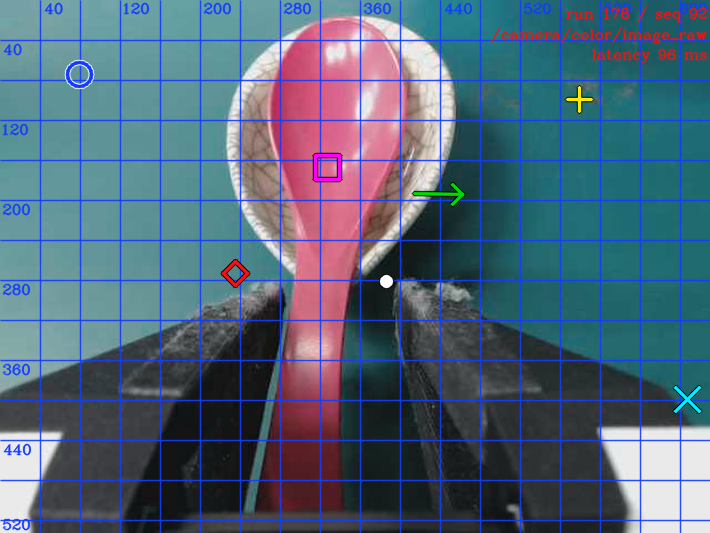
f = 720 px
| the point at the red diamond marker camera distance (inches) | 8 |
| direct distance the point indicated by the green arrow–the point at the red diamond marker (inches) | 3 |
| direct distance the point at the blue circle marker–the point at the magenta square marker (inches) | 5 |
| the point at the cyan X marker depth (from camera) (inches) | 7 |
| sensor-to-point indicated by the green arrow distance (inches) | 8 |
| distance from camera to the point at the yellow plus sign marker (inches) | 9 |
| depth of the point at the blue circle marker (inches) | 10 |
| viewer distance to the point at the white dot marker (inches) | 8 |
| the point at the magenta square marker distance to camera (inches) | 8 |
